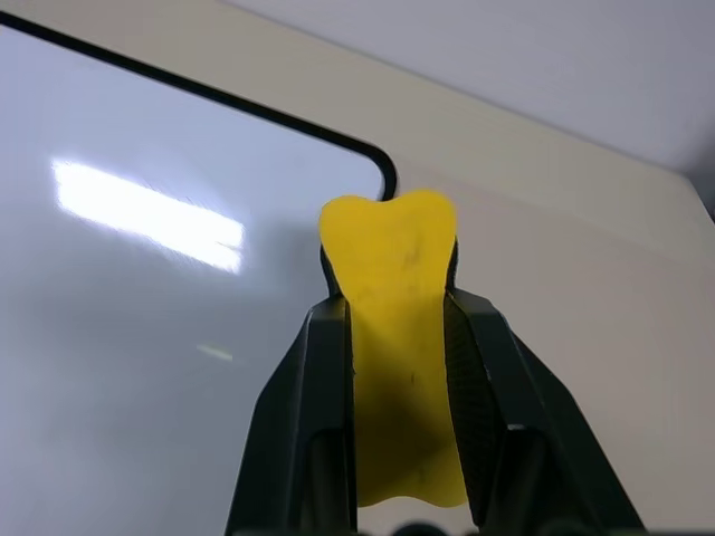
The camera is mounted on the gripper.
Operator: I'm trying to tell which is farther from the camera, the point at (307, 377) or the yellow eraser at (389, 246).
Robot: the yellow eraser at (389, 246)
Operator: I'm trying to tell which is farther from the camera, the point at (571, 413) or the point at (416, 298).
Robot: the point at (416, 298)
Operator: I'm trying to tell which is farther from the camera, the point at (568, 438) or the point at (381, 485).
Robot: the point at (381, 485)
